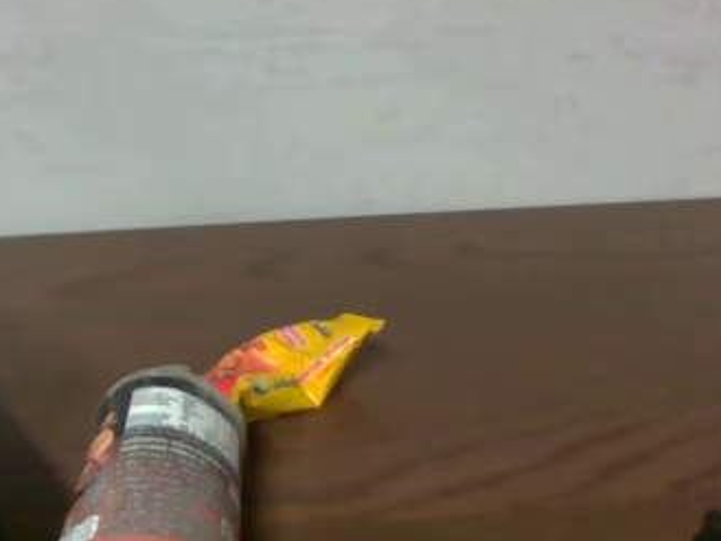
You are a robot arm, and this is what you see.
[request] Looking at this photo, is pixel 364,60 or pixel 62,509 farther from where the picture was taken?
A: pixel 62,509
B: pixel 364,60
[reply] B
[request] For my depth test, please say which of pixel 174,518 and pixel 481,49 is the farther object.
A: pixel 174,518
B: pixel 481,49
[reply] B
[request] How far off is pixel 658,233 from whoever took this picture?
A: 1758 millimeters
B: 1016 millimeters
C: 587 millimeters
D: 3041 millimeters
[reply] C
